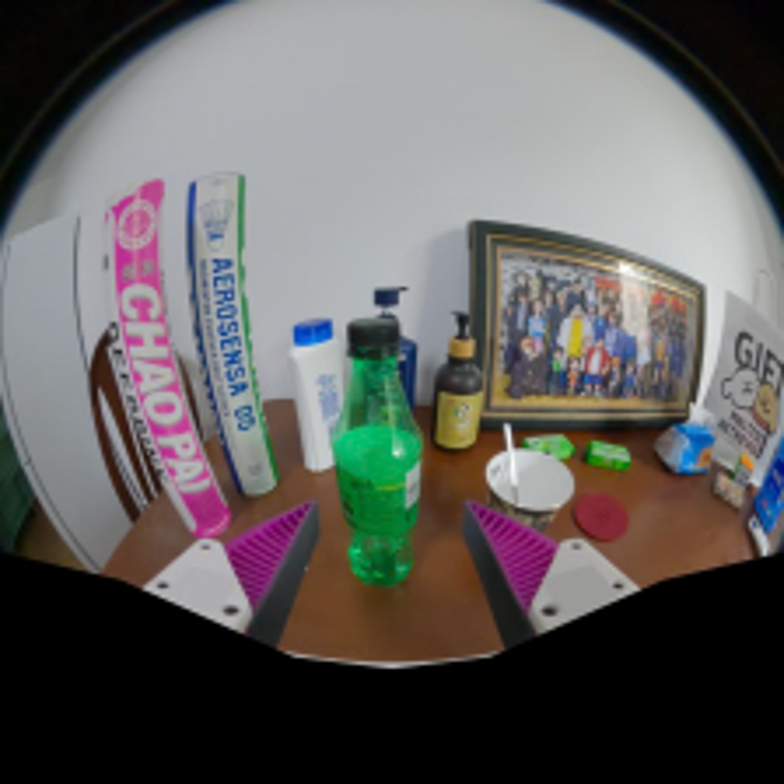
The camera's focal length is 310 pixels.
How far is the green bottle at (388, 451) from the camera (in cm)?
20.7
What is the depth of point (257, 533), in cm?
11.3
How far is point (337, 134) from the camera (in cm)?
40.5
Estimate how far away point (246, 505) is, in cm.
35.2
